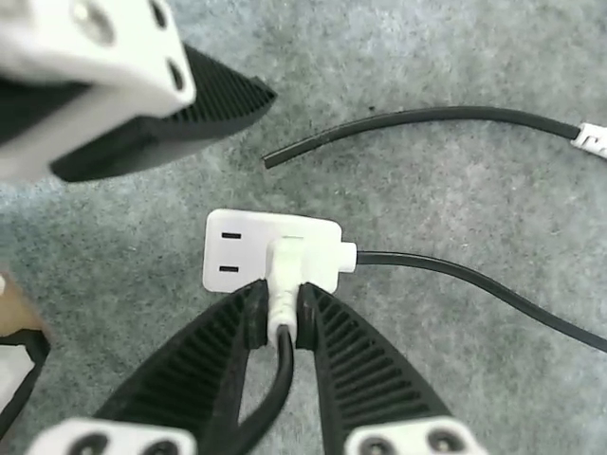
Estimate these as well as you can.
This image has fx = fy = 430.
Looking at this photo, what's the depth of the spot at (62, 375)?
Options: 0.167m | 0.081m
0.167m
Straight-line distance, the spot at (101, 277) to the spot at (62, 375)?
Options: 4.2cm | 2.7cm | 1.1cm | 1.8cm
4.2cm
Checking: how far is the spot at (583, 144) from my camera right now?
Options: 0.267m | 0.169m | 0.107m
0.169m
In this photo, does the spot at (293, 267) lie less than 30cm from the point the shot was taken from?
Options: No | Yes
Yes
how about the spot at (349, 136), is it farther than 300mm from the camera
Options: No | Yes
No
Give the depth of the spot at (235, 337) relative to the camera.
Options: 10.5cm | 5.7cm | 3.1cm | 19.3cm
10.5cm
